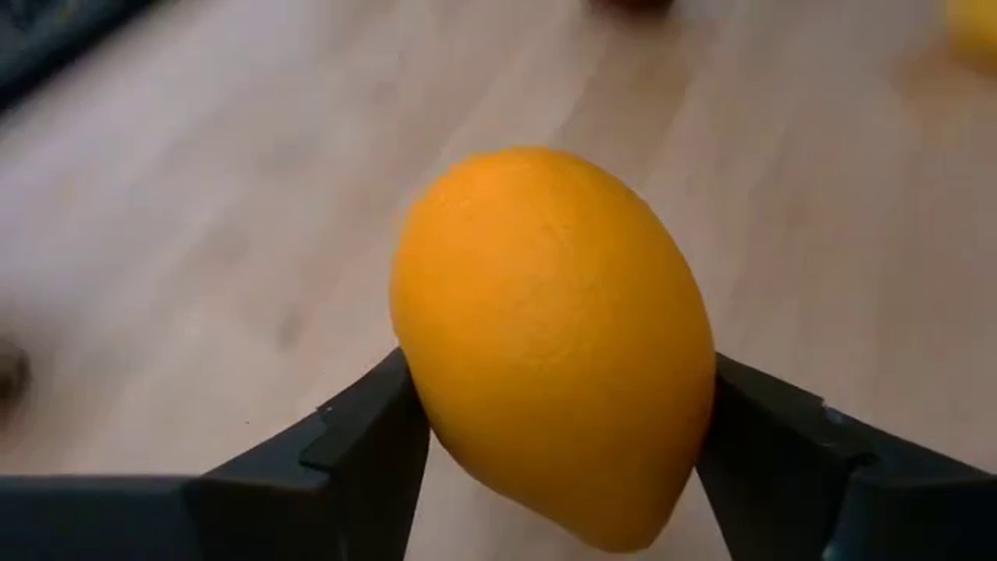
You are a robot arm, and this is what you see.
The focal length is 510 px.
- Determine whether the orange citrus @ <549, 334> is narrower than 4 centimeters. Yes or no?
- no
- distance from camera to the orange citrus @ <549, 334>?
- 7.1 centimeters
